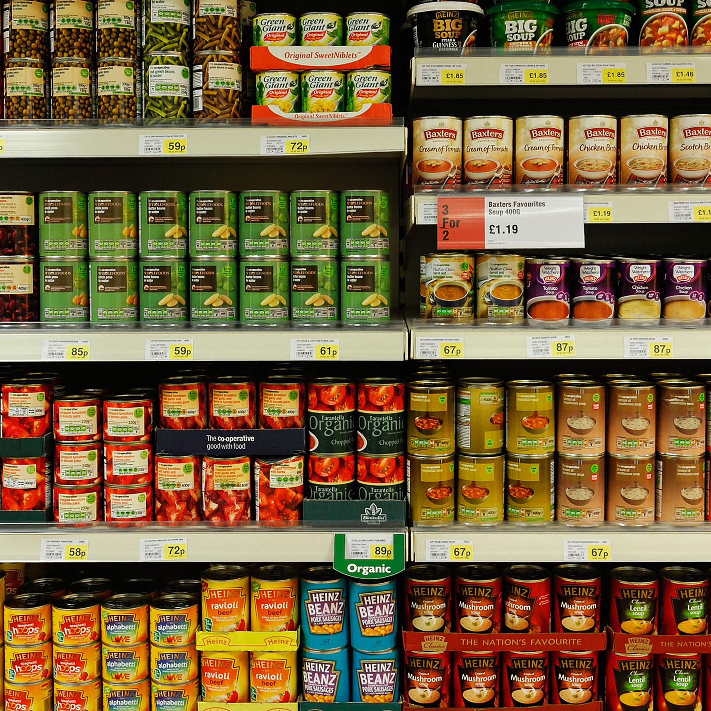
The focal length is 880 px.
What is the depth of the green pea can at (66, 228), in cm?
203.7
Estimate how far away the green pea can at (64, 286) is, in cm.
205.5
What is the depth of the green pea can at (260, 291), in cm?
204.7
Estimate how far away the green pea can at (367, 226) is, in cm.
202.0
